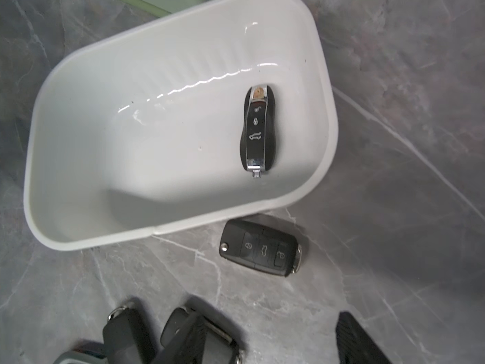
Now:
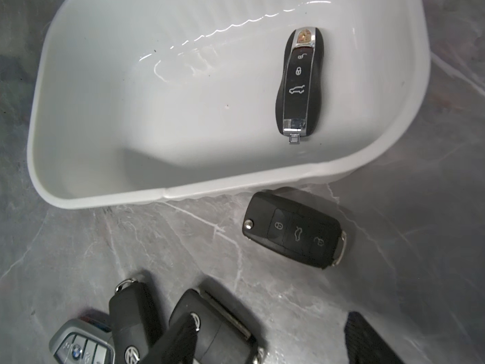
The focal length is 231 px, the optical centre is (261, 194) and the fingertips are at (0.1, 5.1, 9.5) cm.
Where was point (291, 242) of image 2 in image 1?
[259, 258]
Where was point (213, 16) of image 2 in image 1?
[183, 74]
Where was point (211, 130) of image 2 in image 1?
[187, 169]
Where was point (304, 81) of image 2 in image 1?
[260, 129]
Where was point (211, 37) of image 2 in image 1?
[182, 91]
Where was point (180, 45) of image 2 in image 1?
[155, 98]
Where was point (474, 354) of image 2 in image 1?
[400, 327]
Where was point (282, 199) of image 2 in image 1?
[250, 224]
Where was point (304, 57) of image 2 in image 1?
[259, 110]
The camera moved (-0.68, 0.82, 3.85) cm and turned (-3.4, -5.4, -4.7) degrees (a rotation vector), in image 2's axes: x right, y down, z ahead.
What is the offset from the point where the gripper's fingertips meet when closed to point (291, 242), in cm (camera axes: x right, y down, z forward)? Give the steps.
Match in image 1: (259, 258)
Lens distortion: small
Corrected for the turn = (259, 258) rotated by (3.4, 5.4, 4.7) degrees = (276, 244)
Shift in x = 276 − 291 = -15 px
Pixels from centre = 276 − 261 = 15 px
Depth = (focal length × move right − pixels from centre × move ahead) / shift = (231 × (-0.68) − 15 × 3.85) / (-15) = (-157.08 − 57.75) / (-15) = -214.83 / (-15) = 14.3 cm
Right of the camera ≈ 1.8 cm
Down from the camera ≈ 2.8 cm
From the fingertips = (right, down, depth) − fingertips = (1.8, 2.8, 14.3) − (0.1, 5.1, 9.5) = (1.7, -2.3, 4.8) cm
Between the fingers? no
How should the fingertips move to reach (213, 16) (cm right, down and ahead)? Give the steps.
Match in image 1: (183, 74)
Lens distortion: small
Corrected for the turn = (183, 74) rotated by (3.4, 5.4, 4.7) degrees = (215, 54)
Shift in y = 54 − 16 = 38 px
Pixels from centre = 54 − 194 = -140 px
Depth = (focal length × move down − pixels from centre × move ahead) / shift = (231 × 0.82 − (-140) × 3.85) / 38 = (189.42 − (-539)) / 38 = 728.42 / 38 = 19.2 cm
Right of the camera ≈ -4.1 cm
Down from the camera ≈ -13.8 cm
From the fingertips = (right, down, depth) − fingertips = (-4.1, -13.8, 19.2) − (0.1, 5.1, 9.5) = (-4.2, -18.9, 9.7) cm
Between the fingers? no
